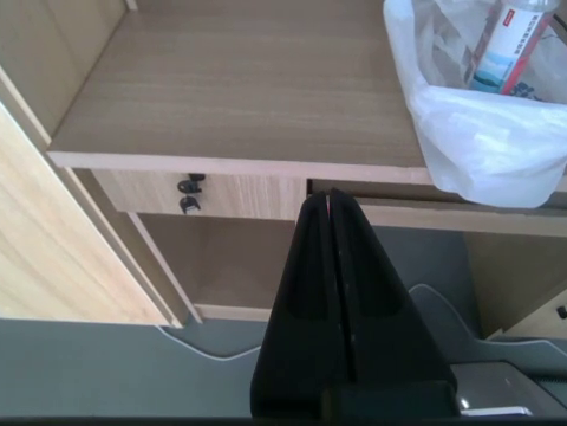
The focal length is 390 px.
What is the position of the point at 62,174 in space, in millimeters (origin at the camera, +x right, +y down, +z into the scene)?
(-296, -51, 527)

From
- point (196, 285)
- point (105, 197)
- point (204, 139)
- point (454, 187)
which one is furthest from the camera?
point (196, 285)

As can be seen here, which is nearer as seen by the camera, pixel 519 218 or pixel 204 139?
pixel 204 139

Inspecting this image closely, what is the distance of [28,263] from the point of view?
2.436 feet

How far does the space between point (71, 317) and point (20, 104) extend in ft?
2.27

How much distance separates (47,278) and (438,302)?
96.4 cm

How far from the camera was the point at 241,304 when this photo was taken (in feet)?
3.23

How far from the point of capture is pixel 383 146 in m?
0.48

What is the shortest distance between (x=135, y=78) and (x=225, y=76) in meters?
0.13

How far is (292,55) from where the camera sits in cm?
59.2

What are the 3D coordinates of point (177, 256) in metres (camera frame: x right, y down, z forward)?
(-0.227, 0.093, 0.843)

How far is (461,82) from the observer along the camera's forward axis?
0.55 m

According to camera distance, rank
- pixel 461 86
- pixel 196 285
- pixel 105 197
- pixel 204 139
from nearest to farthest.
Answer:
1. pixel 204 139
2. pixel 461 86
3. pixel 105 197
4. pixel 196 285

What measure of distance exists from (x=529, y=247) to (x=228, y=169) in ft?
2.34

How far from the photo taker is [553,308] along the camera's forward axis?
0.79m

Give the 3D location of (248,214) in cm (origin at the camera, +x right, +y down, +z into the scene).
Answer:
(-5.3, 0.3, 58.7)

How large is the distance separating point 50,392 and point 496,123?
1.14 m

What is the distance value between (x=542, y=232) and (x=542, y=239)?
275 millimetres

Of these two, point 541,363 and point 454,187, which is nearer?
point 454,187

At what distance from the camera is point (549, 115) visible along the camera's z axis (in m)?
0.36

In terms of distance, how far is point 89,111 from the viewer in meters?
0.52

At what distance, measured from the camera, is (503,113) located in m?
0.38

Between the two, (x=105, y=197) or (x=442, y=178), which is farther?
(x=105, y=197)
